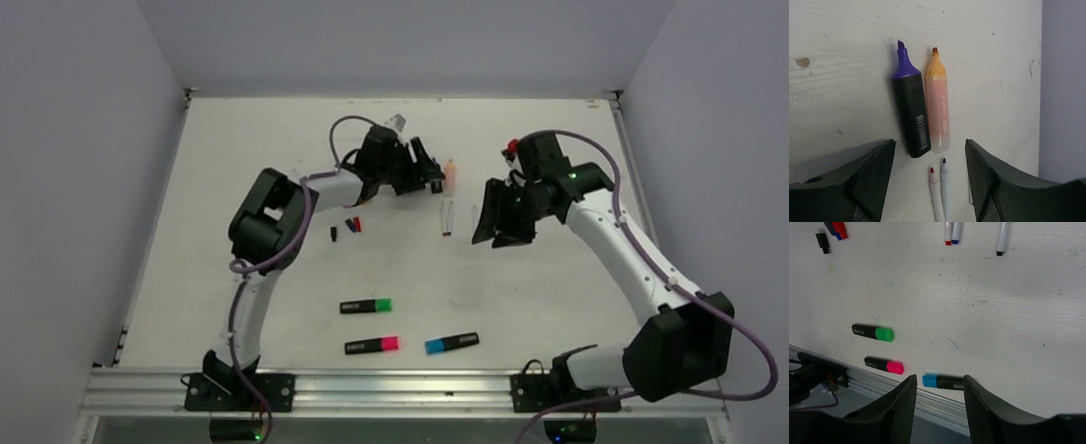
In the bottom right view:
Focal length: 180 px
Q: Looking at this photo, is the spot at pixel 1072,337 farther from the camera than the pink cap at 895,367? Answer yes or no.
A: no
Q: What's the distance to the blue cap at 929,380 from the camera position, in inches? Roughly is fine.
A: 14 inches
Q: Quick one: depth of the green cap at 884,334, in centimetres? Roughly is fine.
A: 36 centimetres
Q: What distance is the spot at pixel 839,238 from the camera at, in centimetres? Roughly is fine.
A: 31 centimetres
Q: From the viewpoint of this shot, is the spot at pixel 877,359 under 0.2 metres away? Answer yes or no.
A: no
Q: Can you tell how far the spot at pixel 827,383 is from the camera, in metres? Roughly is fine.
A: 0.57 metres
